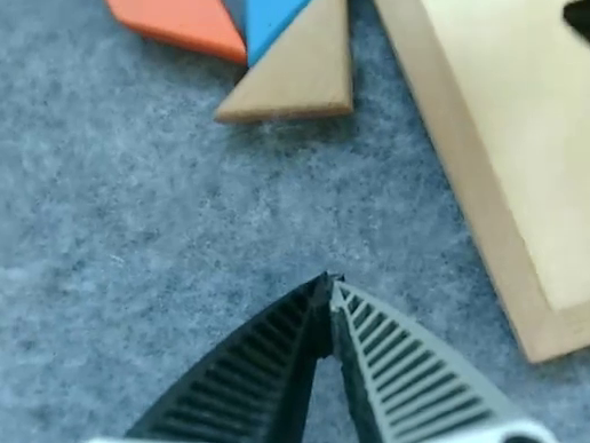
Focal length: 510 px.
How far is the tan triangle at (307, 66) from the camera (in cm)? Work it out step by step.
Real size ≈ 2.5 cm
Endpoints: (277, 40), (351, 104)
Size in pixels = sqrt((351 - 277)^2 + (104 - 40)^2) = 98 px
Distance from the camera = focal length * real size / size in pixels = 510 * 2.5 / 98 = 13.0 cm
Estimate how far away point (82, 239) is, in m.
0.142
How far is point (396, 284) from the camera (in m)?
0.132
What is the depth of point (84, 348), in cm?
14.0
